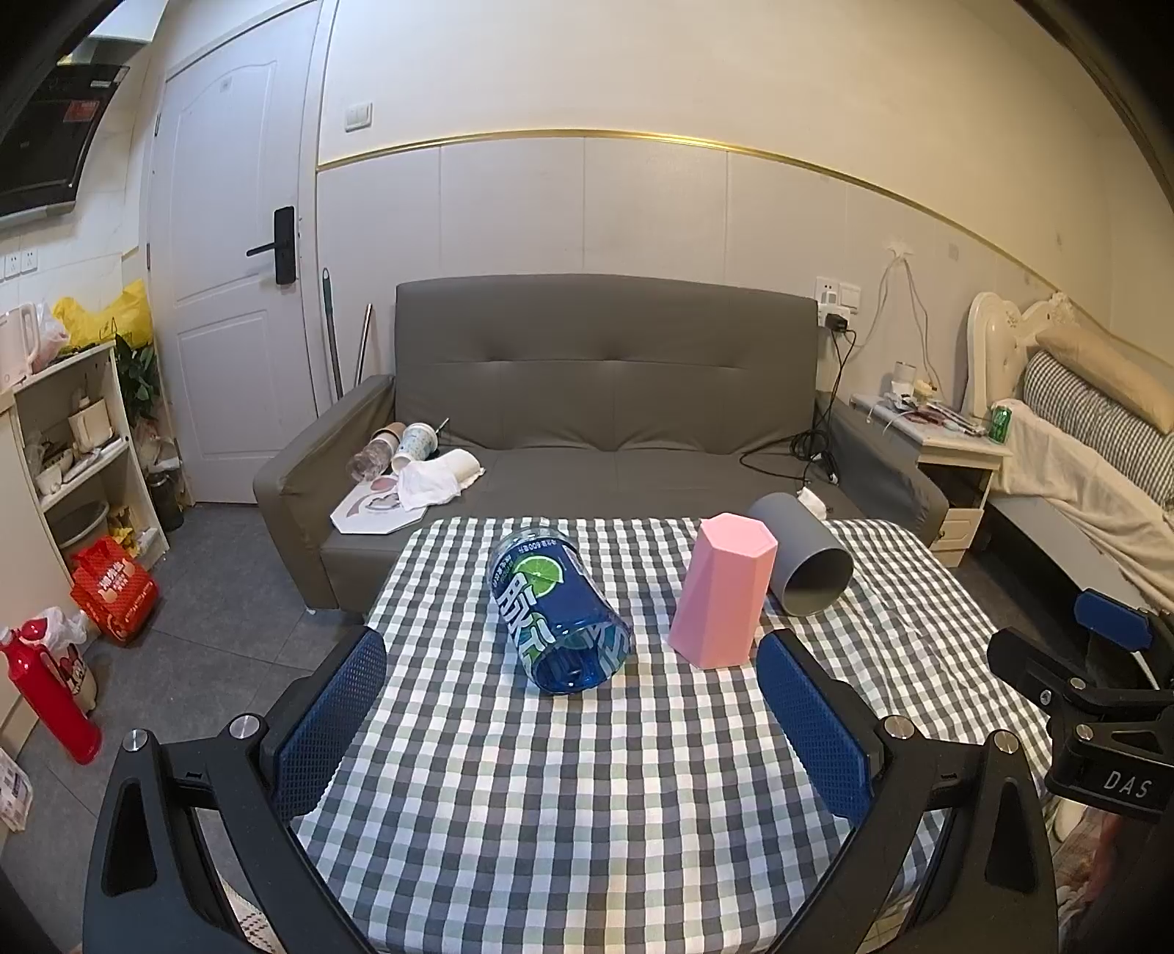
**Is the breadth of the blue plastic bottle smaller than 0.035m?**
No.

**Please estimate the real-world length of the blue plastic bottle, taking its longest visible dimension. Answer in meters. No need to be exact. Reply in plain English.**
Roughly 0.12m at its longest.

**Guess how far the blue plastic bottle is from the lens. Answer in meters. No need to be exact. Reply in plain English.**
Its depth is about 0.26m.

